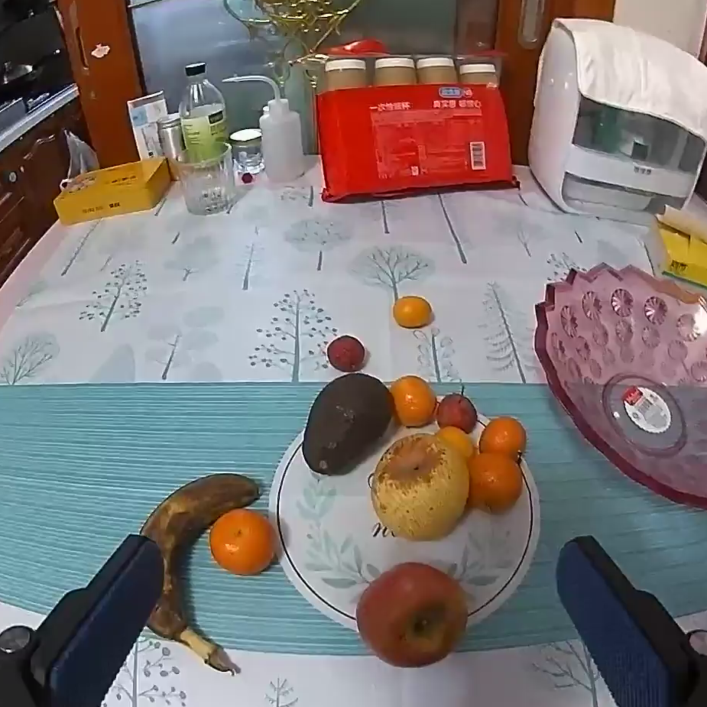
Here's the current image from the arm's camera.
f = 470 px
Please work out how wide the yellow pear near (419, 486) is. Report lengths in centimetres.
I'd put it at 6.3 centimetres.

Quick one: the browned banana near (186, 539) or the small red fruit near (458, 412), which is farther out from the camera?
The more distant is the small red fruit.

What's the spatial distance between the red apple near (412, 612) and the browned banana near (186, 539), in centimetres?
16.7 centimetres

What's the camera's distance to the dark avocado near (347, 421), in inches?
About 13.0 inches from the camera.

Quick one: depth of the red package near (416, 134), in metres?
The depth is 0.548 metres.

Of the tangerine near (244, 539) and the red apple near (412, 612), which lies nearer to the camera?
The closer one is the red apple.

